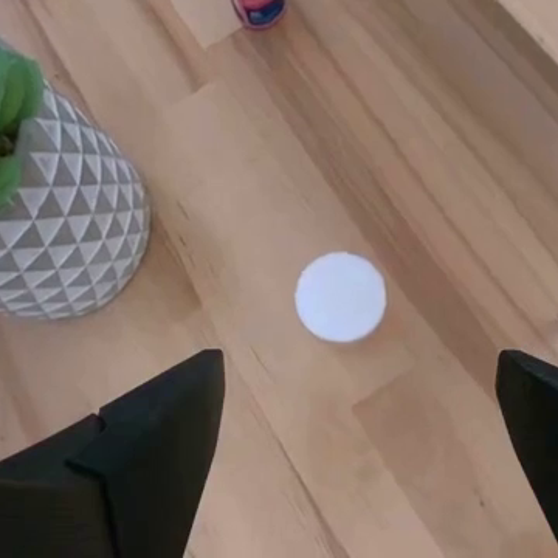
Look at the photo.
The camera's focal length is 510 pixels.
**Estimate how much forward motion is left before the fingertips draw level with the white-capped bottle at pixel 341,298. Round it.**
13 centimetres.

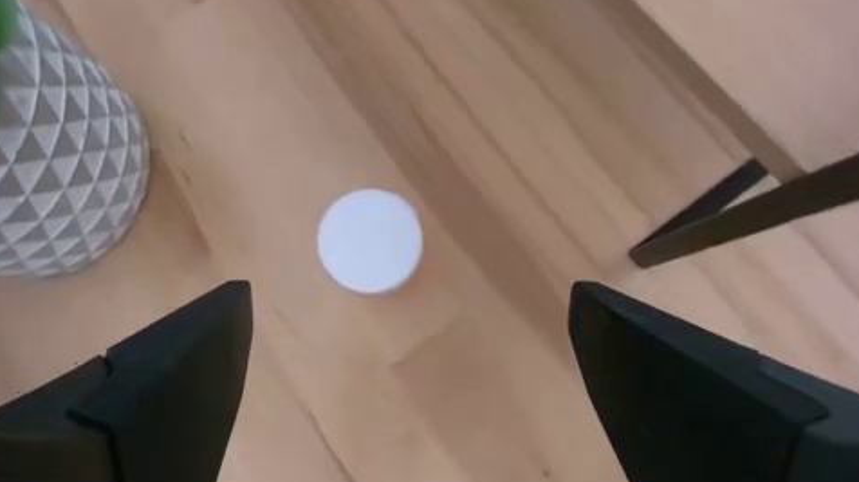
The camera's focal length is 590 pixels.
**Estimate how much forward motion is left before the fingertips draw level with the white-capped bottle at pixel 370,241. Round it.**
13 centimetres.

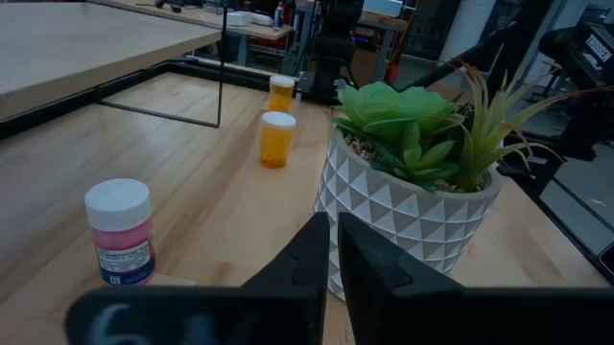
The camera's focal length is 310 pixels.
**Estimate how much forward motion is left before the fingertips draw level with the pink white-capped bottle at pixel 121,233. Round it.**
8 centimetres.

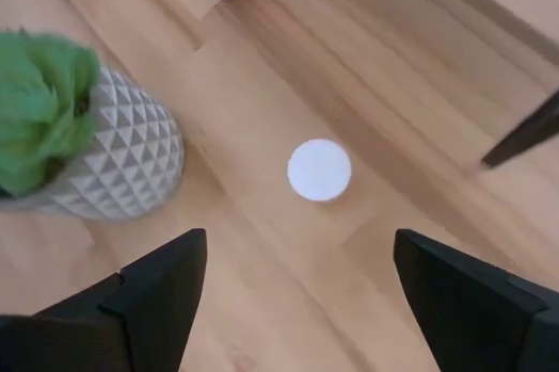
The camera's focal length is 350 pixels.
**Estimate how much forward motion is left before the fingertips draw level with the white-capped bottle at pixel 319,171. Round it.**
14 centimetres.

